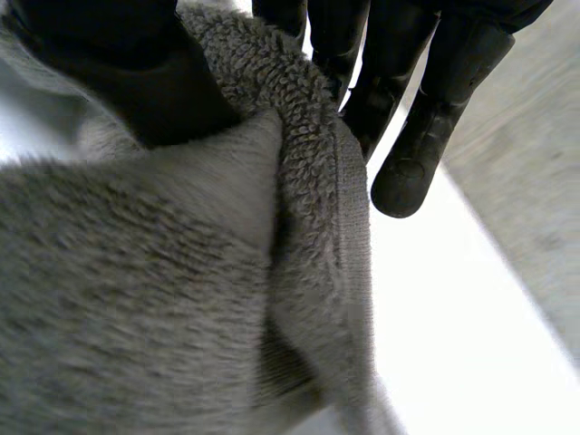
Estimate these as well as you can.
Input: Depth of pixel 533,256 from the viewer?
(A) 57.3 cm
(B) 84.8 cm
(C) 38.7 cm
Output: (A)
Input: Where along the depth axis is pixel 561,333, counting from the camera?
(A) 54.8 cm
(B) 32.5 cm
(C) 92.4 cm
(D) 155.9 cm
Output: (A)
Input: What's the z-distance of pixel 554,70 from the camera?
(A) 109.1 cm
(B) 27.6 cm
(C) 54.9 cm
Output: (C)
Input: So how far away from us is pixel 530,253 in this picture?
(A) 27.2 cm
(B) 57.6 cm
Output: (B)
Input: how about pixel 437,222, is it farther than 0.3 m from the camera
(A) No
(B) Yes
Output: (B)
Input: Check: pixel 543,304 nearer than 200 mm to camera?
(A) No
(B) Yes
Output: (A)
